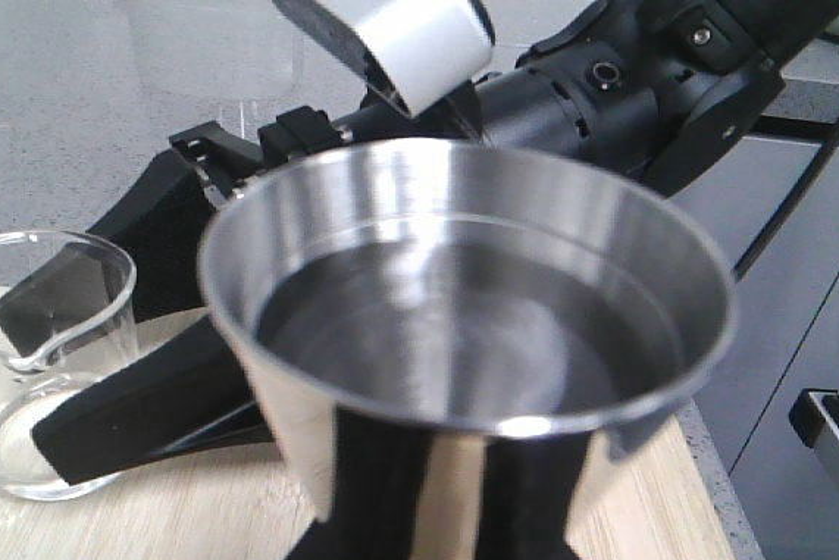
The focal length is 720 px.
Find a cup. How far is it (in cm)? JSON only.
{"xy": [47, 324], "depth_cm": 20.4}
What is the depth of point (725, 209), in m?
0.802
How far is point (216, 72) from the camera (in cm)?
52.5
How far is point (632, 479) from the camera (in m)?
0.243
